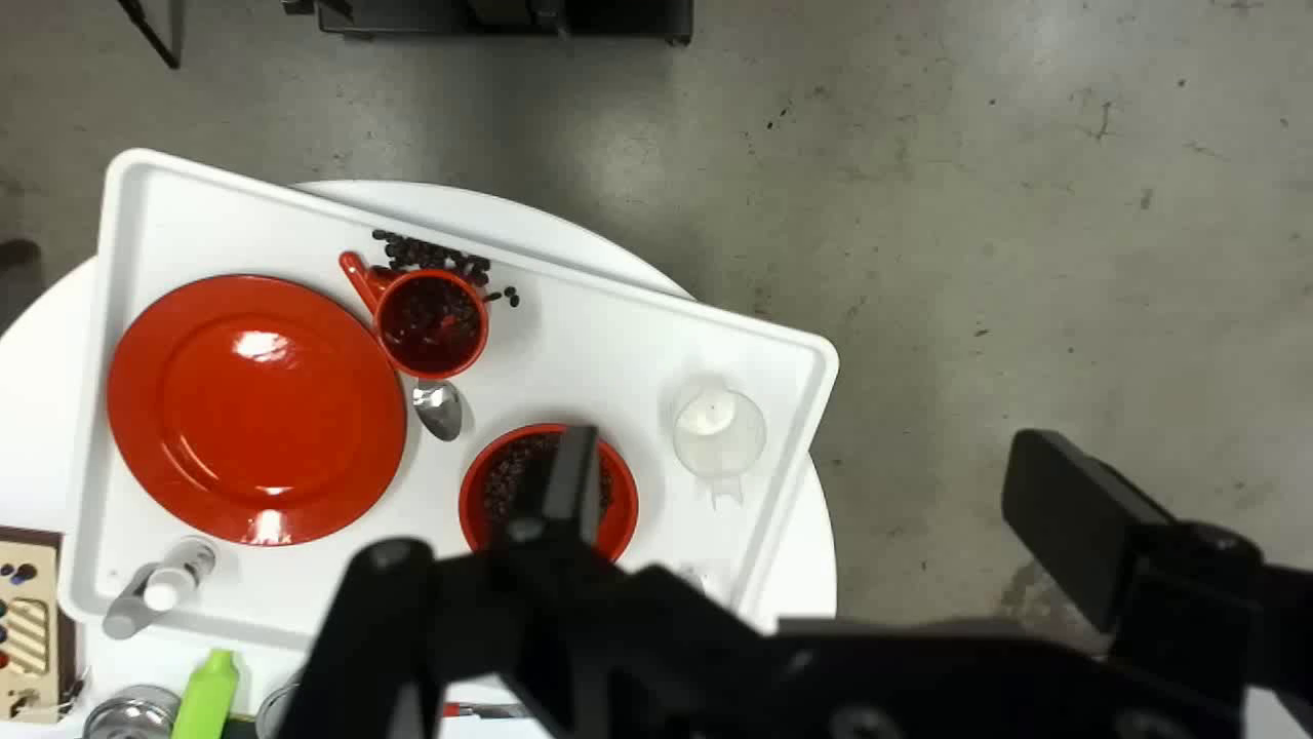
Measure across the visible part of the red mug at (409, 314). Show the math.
Physical span: about 8.3 cm
Edges: (399, 369), (418, 270)
Apparent span = sqrt((418 - 399)^2 + (369 - 270)^2) = 101 px
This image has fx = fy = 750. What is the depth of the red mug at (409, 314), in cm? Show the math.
Depth = focal length * physical span / apparent span = 750 * 8.3 / 101 = 61.6 cm
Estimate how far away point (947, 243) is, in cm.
149.9
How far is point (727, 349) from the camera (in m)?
0.71
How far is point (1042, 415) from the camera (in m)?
1.59
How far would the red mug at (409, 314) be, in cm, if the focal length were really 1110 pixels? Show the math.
Depth = focal length * physical span / apparent span = 1110 * 8.3 / 101 = 91.2 cm
